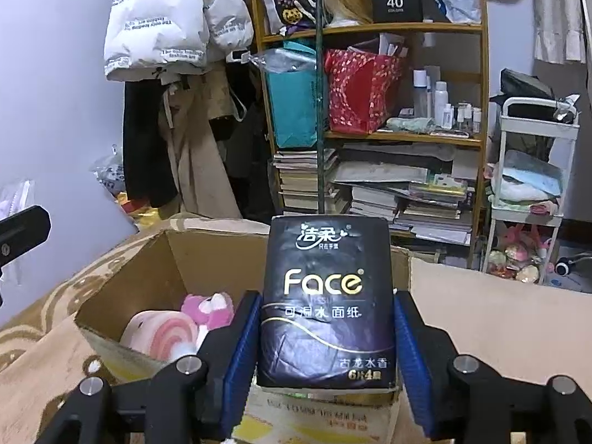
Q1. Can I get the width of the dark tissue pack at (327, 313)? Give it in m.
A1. The breadth of the dark tissue pack at (327, 313) is about 0.043 m.

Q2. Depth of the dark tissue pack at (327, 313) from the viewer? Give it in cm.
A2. The camera sees the dark tissue pack at (327, 313) at a depth of 10.7 cm.

